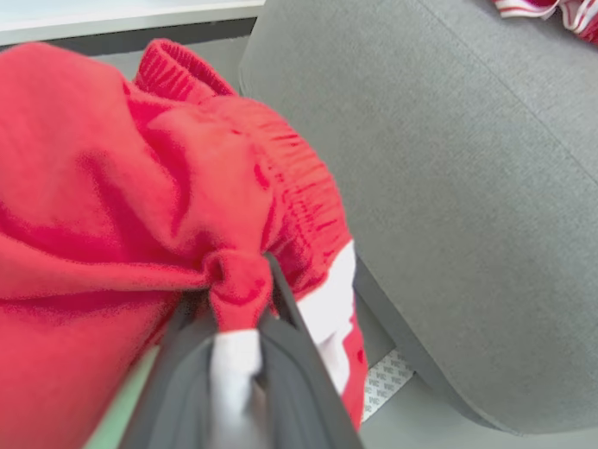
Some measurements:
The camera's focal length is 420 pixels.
Is the spot at <450, 365> more distant from the camera than 80 centimeters?
a. No b. Yes
Answer: a
Is the spot at <564, 370> more distant from the camera than 70 centimeters?
a. Yes b. No
Answer: b
Is the white sheet near <387, 385> more distant from the camera than 30 centimeters?
a. Yes b. No
Answer: a
Is the spot at <384, 118> more distant from the camera than 90 centimeters?
a. No b. Yes
Answer: a
Is the spot at <372, 265> more distant from the camera than 20 centimeters?
a. No b. Yes
Answer: b
Is the spot at <445, 316> more distant from the camera than 18 centimeters?
a. Yes b. No
Answer: a
The spot at <242, 249>: less than 10 centimeters from camera?
a. No b. Yes
Answer: b
